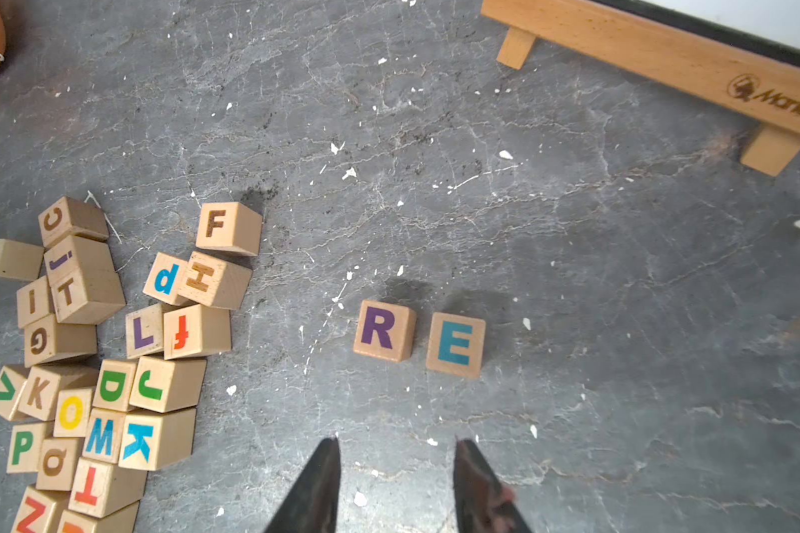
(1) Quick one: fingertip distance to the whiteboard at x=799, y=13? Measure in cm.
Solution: 22.8
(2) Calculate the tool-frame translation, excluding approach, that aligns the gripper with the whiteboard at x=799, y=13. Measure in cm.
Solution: 16.6 to the right, then 11.2 up
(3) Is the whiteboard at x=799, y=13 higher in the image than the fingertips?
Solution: yes
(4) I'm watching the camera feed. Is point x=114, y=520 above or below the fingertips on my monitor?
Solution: below
